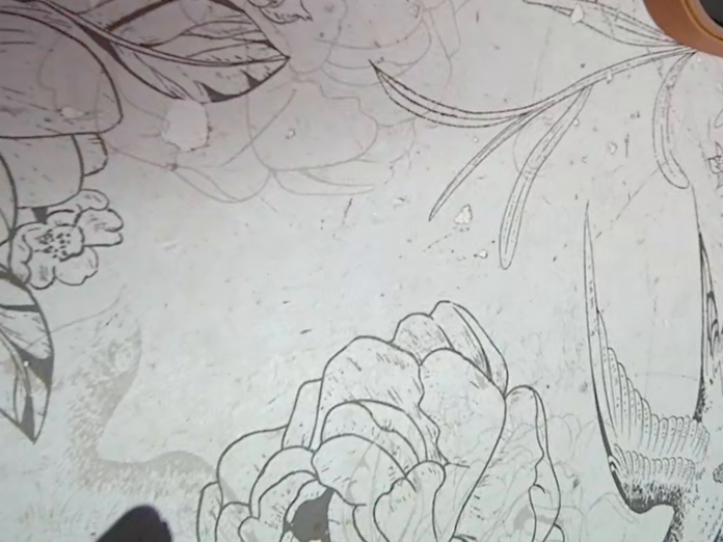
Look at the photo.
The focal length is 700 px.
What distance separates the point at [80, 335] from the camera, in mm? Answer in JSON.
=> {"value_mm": 186}
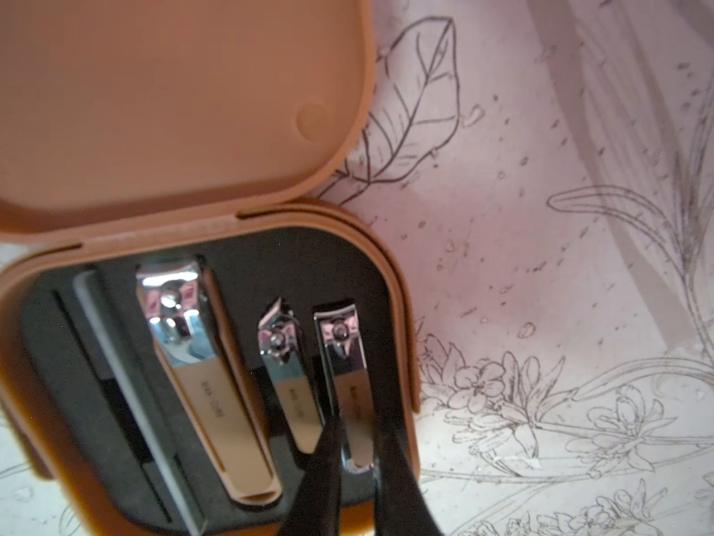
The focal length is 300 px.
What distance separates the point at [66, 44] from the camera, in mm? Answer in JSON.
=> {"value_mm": 66}
